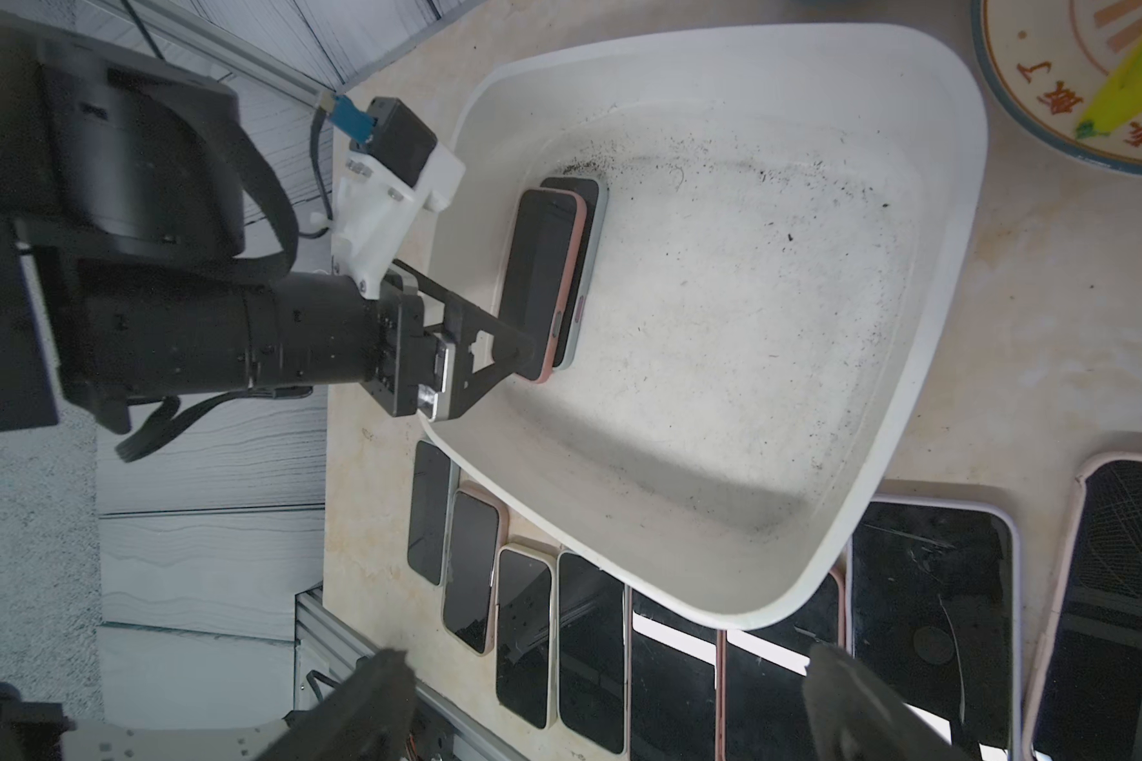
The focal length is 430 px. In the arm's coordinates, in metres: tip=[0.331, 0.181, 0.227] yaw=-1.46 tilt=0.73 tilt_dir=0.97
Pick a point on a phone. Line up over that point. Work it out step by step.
Phone: at (548, 231)
Going straight down, the gripper lands at: (801, 488)
Offset right in the picture ≈ -0.192 m
Offset up in the picture ≈ 0.175 m
Picture right, in the arm's axes = (cos(yaw), sin(yaw)) = (cos(-1.46), sin(-1.46)) = (0.111, -0.994)
Picture up, in the arm's axes = (-sin(yaw), cos(yaw)) = (0.994, 0.111)
Move = offset right × picture right + offset up × picture up = -0.192 × (0.111, -0.994) + 0.175 × (0.994, 0.111) = (0.153, 0.210) m
Goal = tip + move = (0.331, 0.181) + (0.153, 0.210) = (0.484, 0.391) m
Distance to move = √(0.153² + 0.210²) = 0.260 m
Lined up to begin with (within 0.02 m)? 0.260 ≥ 0.02, so no
